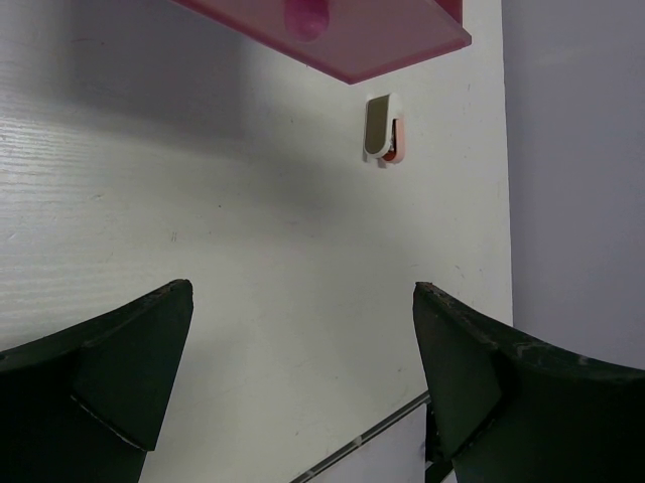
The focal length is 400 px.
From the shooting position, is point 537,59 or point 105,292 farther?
point 537,59

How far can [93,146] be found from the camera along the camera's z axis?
213mm

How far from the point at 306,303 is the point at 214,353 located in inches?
3.66

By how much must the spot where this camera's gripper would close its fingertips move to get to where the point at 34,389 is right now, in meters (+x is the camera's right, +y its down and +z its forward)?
(-0.043, 0.008, -0.082)

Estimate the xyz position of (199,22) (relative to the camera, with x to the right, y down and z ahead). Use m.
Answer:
(-0.077, -0.147, 0.259)

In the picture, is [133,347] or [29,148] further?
[29,148]

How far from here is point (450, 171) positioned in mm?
538

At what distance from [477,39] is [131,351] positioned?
69.8cm

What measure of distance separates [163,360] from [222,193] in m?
0.167

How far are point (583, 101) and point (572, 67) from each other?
0.201 feet

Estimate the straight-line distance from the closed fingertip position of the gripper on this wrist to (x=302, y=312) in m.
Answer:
0.183

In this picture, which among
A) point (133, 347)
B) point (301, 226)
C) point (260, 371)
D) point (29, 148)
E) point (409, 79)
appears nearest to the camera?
point (133, 347)

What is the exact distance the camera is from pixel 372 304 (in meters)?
0.401

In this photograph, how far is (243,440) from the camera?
28.3cm

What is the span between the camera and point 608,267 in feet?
2.153

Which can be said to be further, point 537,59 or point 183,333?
point 537,59

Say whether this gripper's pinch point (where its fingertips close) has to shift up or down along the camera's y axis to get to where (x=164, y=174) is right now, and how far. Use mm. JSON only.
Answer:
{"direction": "up", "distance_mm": 60}

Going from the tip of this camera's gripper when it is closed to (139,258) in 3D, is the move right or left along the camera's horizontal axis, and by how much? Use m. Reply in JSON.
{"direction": "left", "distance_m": 0.097}

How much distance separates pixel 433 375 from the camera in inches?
4.80

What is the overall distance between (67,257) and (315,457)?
257 mm

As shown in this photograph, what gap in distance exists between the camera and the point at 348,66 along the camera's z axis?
0.223m

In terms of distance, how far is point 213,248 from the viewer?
26.7 centimetres

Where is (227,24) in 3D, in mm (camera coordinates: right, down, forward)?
(-40, -102, 181)

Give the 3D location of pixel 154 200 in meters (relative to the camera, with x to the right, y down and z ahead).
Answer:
(-0.097, -0.027, 0.238)

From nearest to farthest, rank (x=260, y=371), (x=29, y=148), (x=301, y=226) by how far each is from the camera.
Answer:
(x=29, y=148) → (x=260, y=371) → (x=301, y=226)

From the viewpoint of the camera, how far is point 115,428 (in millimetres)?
94

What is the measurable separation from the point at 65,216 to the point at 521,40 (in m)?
0.817
